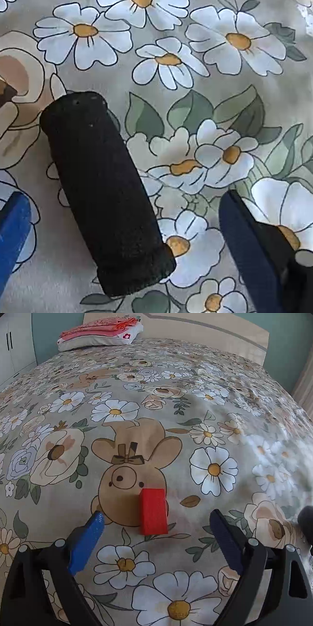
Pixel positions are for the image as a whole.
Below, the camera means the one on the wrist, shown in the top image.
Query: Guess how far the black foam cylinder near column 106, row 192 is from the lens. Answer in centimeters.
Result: 11.7
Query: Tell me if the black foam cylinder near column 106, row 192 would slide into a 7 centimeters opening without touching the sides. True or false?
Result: true
